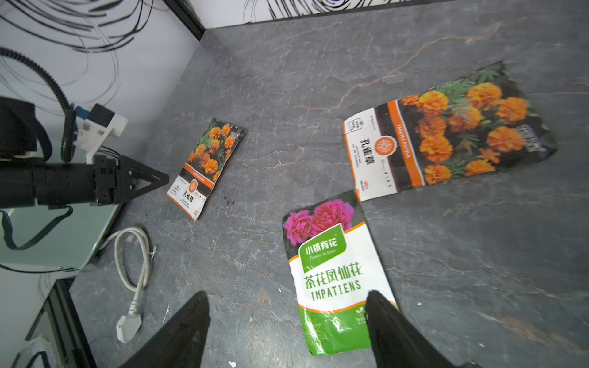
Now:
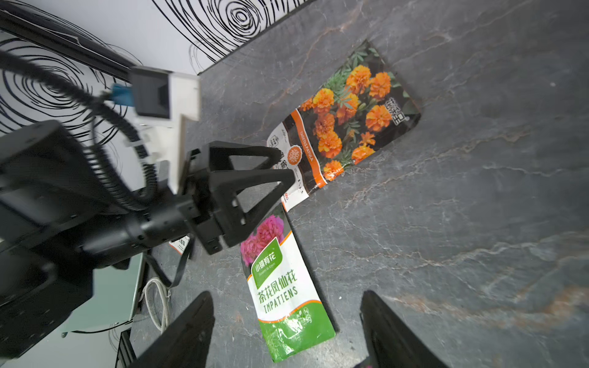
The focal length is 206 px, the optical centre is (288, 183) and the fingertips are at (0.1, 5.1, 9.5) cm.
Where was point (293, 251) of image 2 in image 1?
[361, 243]
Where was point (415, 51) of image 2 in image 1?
[557, 90]
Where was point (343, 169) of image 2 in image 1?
[449, 177]
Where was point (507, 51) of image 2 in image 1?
out of view
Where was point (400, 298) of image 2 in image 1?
[500, 319]
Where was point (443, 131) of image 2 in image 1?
[578, 173]
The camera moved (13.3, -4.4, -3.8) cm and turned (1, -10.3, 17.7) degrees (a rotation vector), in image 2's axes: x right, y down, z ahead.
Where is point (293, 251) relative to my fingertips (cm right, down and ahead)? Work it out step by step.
Match in image 1: (361, 243)
Lens distortion: small
Corrected for the turn = (361, 243) rotated by (-1, 10.3, -17.7) degrees = (423, 219)
Parallax in x = 423 − 293 = 130 px
Pixels from centre = 423 − 288 = 135 px
Depth = (focal length × move right − pixels from centre × move ahead) ÷ parallax = (206 × 13.3 − 135 × (-3.8)) ÷ 130 = (2739.8 − (-513)) ÷ 130 = 3252.8 ÷ 130 = 25.0 cm
Right of the camera ≈ 0.6 cm
Down from the camera ≈ 7.7 cm
From the fingertips = (right, down, depth) − fingertips = (0.6, 7.7, 25.0) − (0.1, 5.1, 9.5) = (0.5, 2.6, 15.5) cm
Between the fingers? no
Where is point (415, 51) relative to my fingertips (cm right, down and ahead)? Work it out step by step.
Match in image 1: (557, 90)
Lens distortion: small
Corrected for the turn = (557, 90) rotated by (-1, 10.3, -17.7) degrees = (623, -39)
Parallax in x = 623 − 415 = 208 px
Pixels from centre = 623 − 288 = 335 px
Depth = (focal length × move right − pixels from centre × move ahead) ÷ parallax = (206 × 13.3 − 335 × (-3.8)) ÷ 208 = (2739.8 − (-1273)) ÷ 208 = 4012.8 ÷ 208 = 19.3 cm
Right of the camera ≈ 11.9 cm
Down from the camera ≈ -11.5 cm
From the fingertips = (right, down, depth) − fingertips = (11.9, -11.5, 19.3) − (0.1, 5.1, 9.5) = (11.8, -16.6, 9.8) cm
Between the fingers? no
